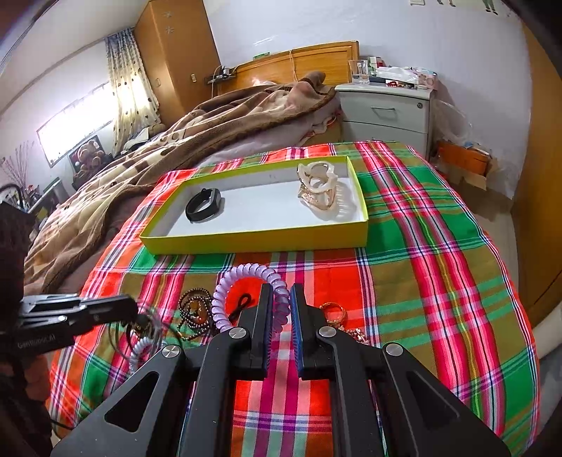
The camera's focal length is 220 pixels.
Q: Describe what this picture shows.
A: A black gripper reaches over a brightly checked cloth holding a two-tone box and some bands and jewelry-like items, with a bed and a small cabinet in the room behind.
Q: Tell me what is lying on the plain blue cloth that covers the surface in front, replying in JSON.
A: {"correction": "the cloth is not plain blue; it is a multicoloured plaid with red and green", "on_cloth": ["box with a white interior", "coiled bands", "jewelry-like items"]}
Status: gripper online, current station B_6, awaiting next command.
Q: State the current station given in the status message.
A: Station B_6
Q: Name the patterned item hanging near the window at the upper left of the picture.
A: It is a curtain.
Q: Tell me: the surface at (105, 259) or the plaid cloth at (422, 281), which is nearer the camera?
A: The plaid cloth at (422, 281) is closer to the camera.
